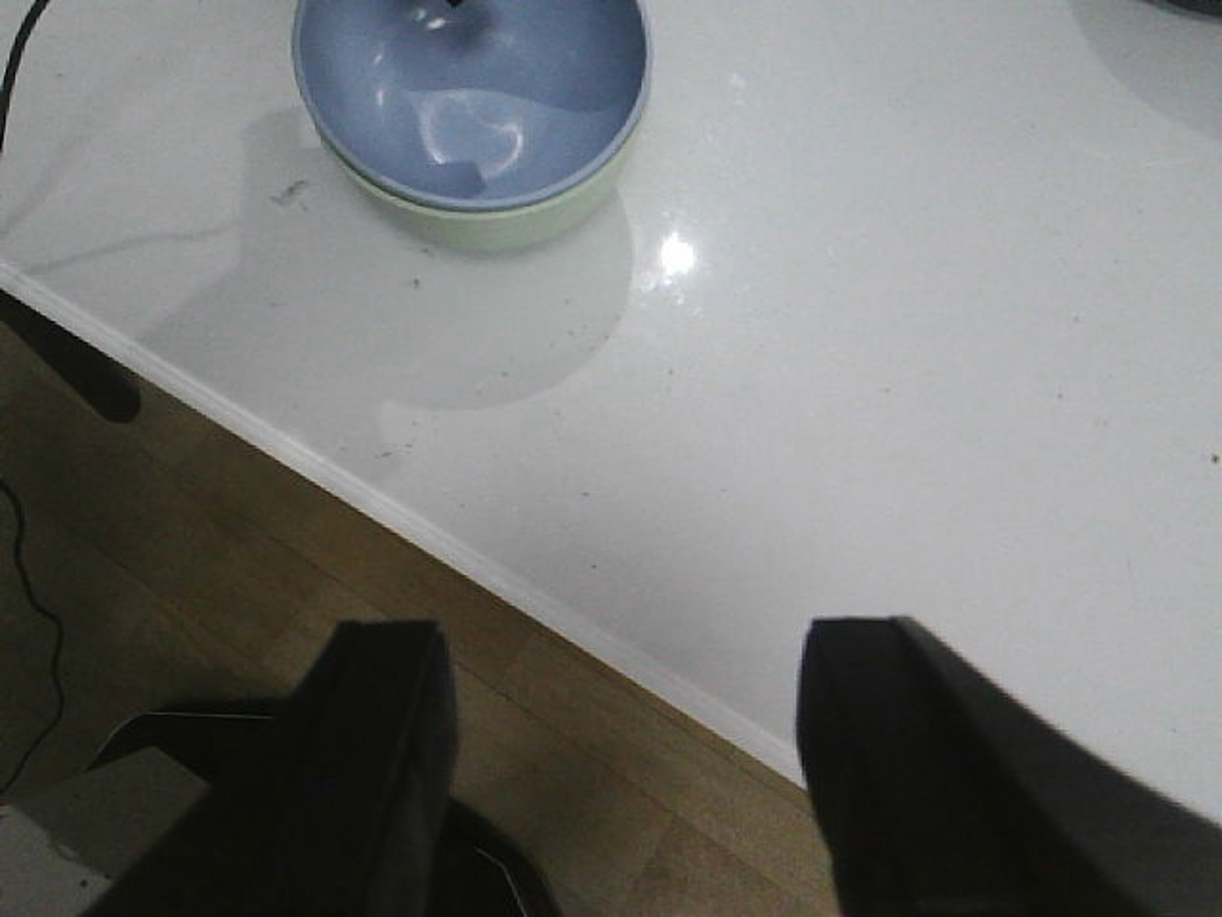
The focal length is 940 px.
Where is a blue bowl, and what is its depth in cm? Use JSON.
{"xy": [478, 106], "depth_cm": 43.2}
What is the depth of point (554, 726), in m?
1.090
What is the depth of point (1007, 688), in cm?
34.0
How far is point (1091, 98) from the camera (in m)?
0.449
